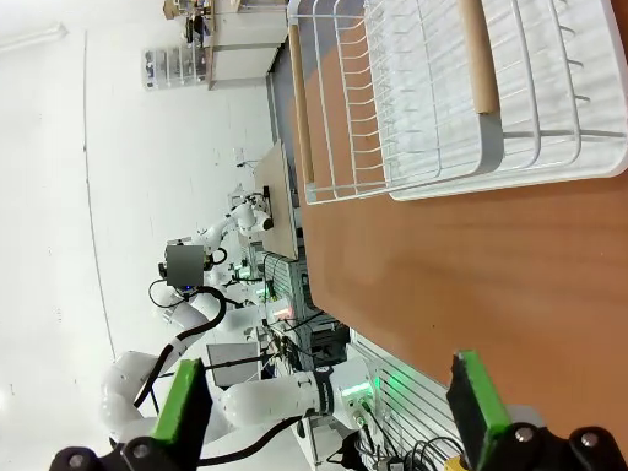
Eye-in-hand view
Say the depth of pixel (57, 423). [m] 3.47
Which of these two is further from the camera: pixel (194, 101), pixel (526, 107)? pixel (194, 101)
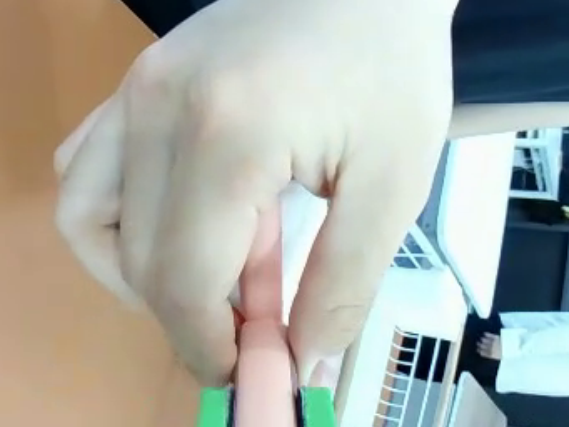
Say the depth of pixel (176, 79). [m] 0.16
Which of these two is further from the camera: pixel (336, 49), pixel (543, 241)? pixel (543, 241)
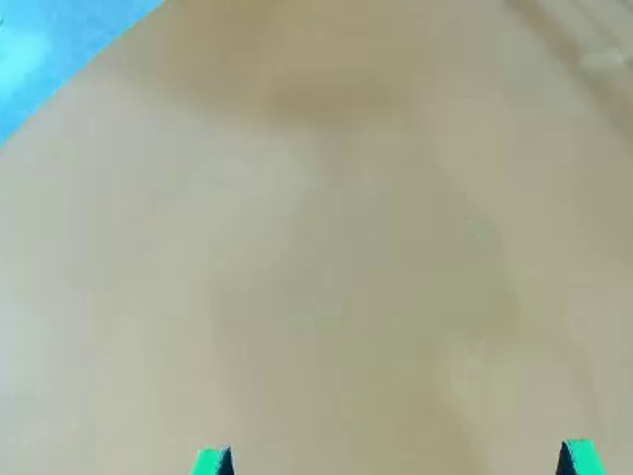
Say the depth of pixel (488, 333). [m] 0.28
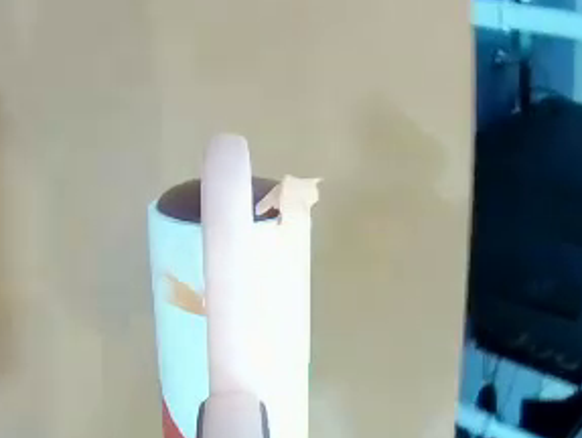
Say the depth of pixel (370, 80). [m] 0.38
